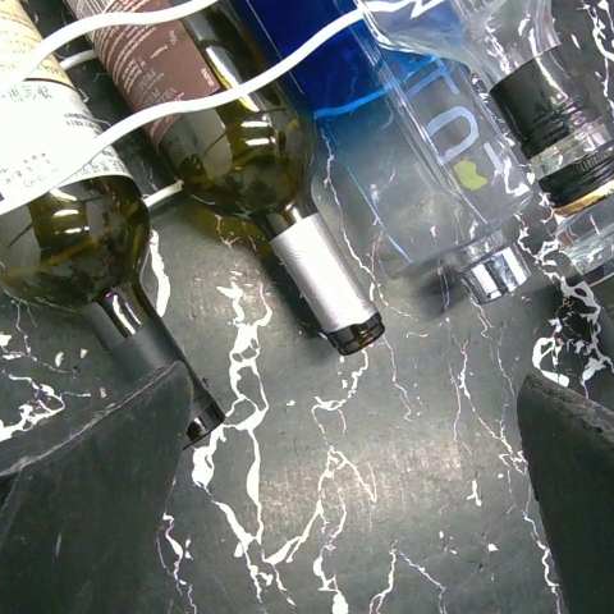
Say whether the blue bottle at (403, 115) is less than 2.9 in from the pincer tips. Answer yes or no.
No

